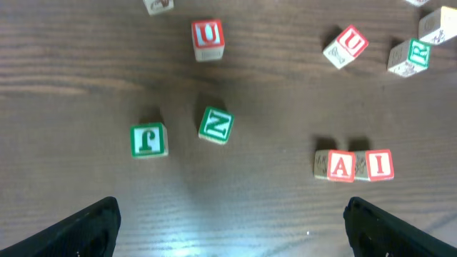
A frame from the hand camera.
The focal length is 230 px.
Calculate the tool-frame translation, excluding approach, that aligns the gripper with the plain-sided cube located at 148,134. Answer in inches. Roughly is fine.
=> Left: 3 in, then down: 1 in
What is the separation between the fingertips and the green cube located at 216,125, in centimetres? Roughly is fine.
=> About 14 cm
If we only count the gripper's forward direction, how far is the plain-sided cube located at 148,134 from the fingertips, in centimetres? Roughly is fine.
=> About 12 cm
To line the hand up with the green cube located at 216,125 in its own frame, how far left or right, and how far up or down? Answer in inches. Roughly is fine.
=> Left: 1 in, then down: 1 in
